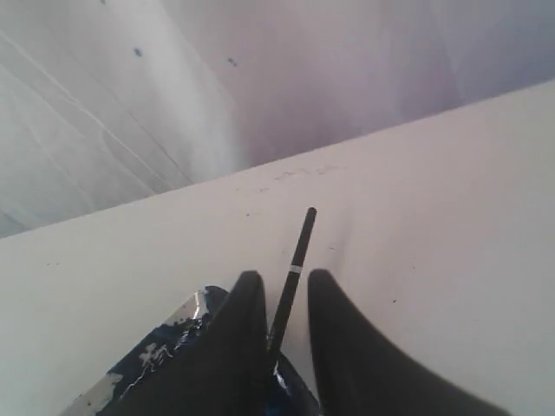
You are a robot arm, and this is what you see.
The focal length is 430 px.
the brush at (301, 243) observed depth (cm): 36.0
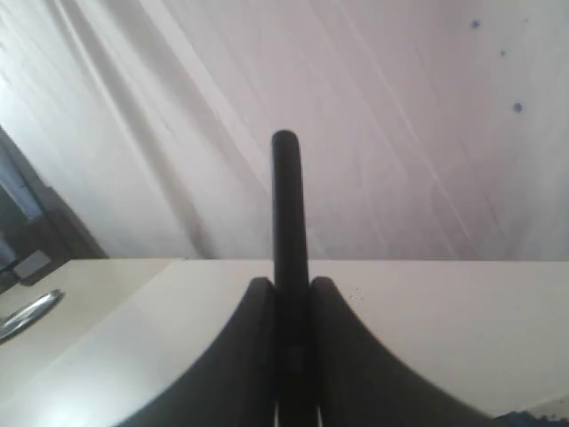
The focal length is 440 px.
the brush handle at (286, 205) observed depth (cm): 11.8
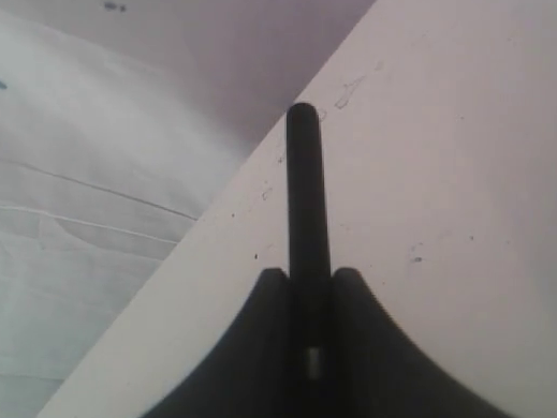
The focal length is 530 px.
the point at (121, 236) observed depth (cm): 54.1
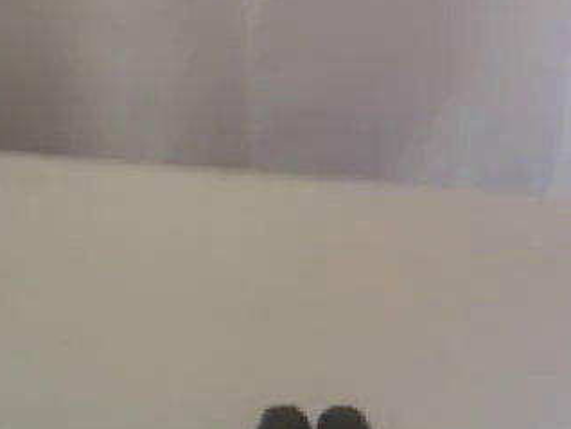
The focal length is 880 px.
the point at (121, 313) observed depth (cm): 51.2
